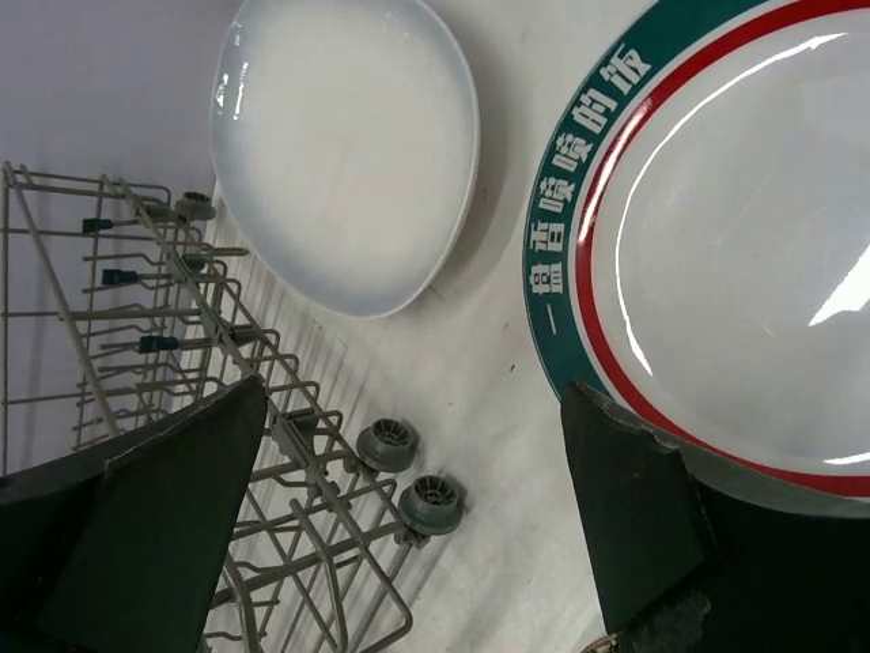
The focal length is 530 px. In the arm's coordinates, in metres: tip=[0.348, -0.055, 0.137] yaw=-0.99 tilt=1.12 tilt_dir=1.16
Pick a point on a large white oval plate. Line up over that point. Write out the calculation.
Large white oval plate: pixel (345, 121)
Going straight down, the gripper lands at: (614, 370)
Gap right in the image ≈ -0.196 m
Gap up in the image ≈ 0.151 m
Image right, in the arm's axes = (cos(yaw), sin(yaw)) = (cos(-0.99), sin(-0.99)) = (0.549, -0.836)
Image up, in the arm's axes = (-sin(yaw), cos(yaw)) = (0.836, 0.549)
Move = gap right × image right + gap up × image up = -0.196 × (0.549, -0.836) + 0.151 × (0.836, 0.549) = (0.019, 0.247) m
Target = tip + move = (0.348, -0.055) + (0.019, 0.247) = (0.367, 0.192) m
Length of the move = √(0.019² + 0.247²) = 0.248 m
Lined up to begin with (within 0.02 m)? 0.248 ≥ 0.02, so no
